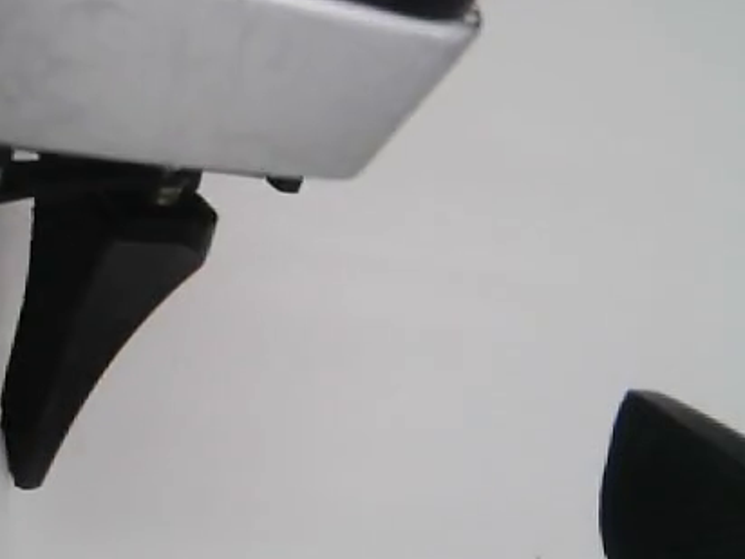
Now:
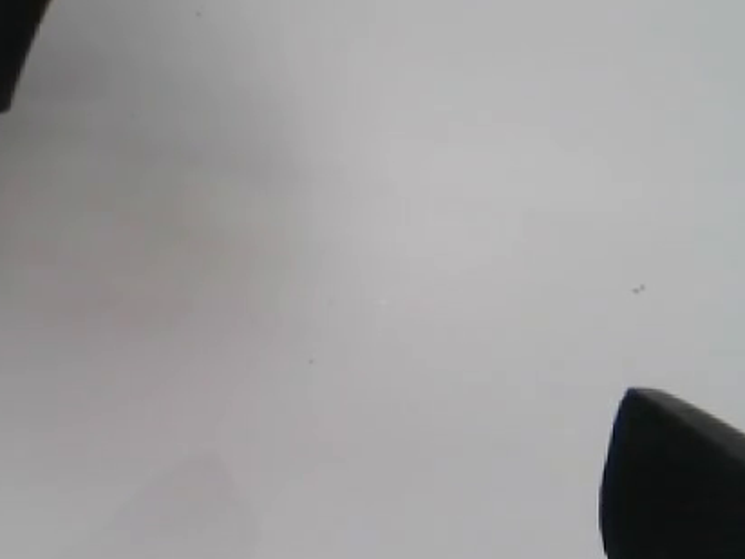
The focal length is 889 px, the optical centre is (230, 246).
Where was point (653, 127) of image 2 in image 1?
[462, 482]
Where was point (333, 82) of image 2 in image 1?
[230, 476]
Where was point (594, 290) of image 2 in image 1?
out of view
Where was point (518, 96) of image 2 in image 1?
[362, 470]
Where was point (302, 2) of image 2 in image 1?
[206, 421]
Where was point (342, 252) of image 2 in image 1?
out of view
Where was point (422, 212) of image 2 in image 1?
out of view
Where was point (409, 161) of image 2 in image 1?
[287, 529]
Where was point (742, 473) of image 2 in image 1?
on the gripper
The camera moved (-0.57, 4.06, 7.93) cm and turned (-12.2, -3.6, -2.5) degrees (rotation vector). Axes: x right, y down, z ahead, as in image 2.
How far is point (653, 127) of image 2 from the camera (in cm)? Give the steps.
Same point in image 1: (462, 482)
Lens distortion: small
Without the rotation = (462, 482) rotated by (12.2, 3.6, 2.5) degrees = (508, 301)
Disparity in y = 301 − 127 = 174 px
Pixels from centre = 301 − 246 = 55 px
Depth = (focal length × move down − pixels from centre × move ahead) / disparity = (889 × 4.06 − 55 × 7.93) / 174 = (3609.34 − 436.15) / 174 = 3173.19 / 174 = 18.2 cm
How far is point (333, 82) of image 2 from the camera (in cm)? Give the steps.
Same point in image 1: (230, 476)
Lens distortion: small
Without the rotation = (230, 476) rotated by (12.2, 3.6, 2.5) degrees = (280, 283)
Disparity in y = 283 − 82 = 201 px
Pixels from centre = 283 − 246 = 37 px
Depth = (focal length × move down − pixels from centre × move ahead) / disparity = (889 × 4.06 − 37 × 7.93) / 201 = (3609.34 − 293.41) / 201 = 3315.93 / 201 = 16.5 cm
